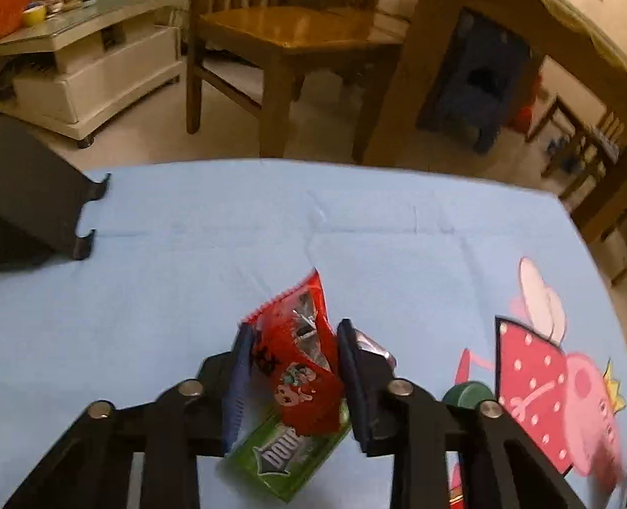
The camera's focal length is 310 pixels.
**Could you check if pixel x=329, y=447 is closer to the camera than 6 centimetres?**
No.

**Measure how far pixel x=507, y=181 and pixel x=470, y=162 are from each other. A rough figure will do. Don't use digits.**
Twenty-three centimetres.

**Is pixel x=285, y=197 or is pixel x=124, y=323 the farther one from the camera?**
Pixel x=285, y=197.

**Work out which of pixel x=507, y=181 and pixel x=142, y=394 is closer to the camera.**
Pixel x=142, y=394.

